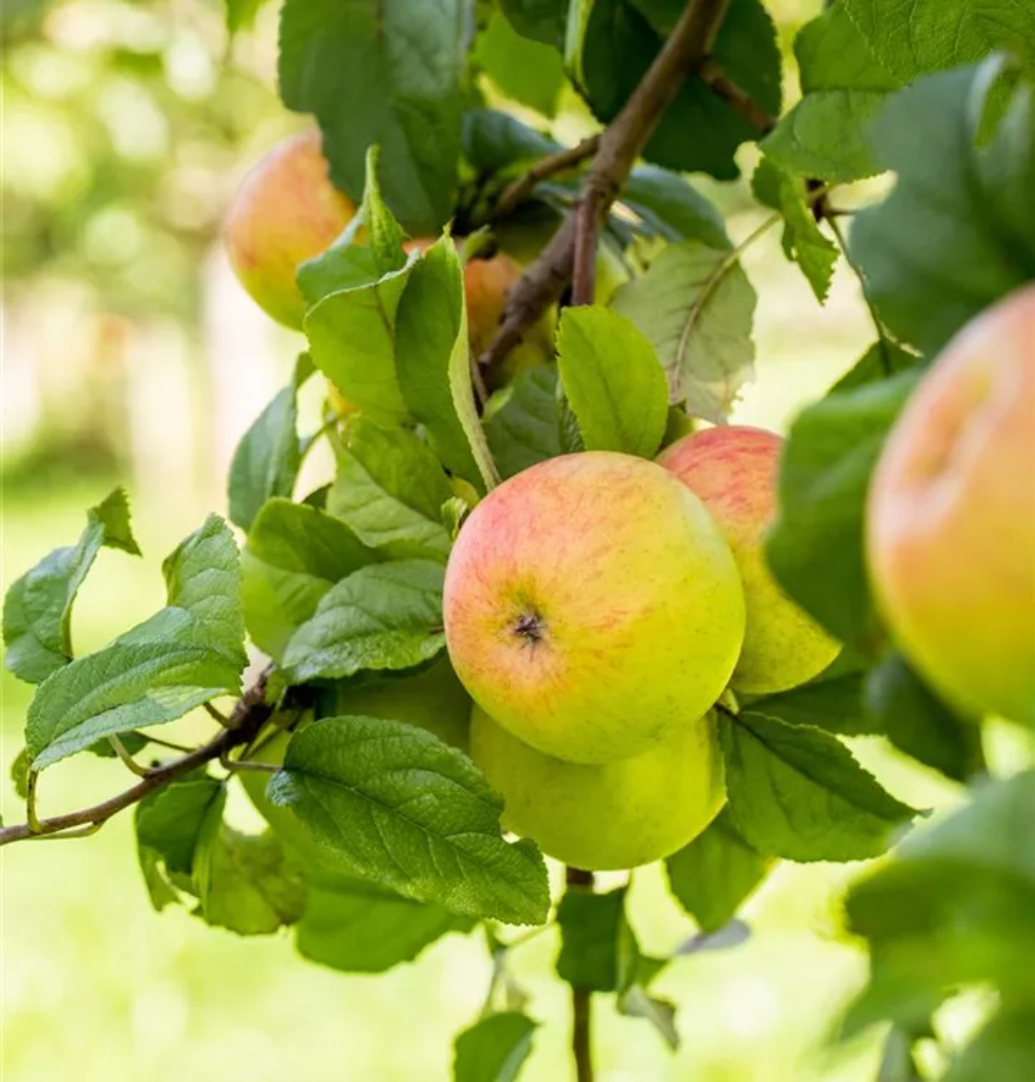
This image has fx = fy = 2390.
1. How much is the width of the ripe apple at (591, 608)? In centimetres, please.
roughly 6.8 centimetres
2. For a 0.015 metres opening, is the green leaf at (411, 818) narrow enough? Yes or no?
no
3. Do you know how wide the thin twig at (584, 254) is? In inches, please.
roughly 0.2 inches
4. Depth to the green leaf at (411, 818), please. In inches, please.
roughly 22.6 inches
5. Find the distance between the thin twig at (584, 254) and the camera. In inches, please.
roughly 26.4 inches
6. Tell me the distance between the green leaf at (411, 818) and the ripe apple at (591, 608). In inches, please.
roughly 3.2 inches
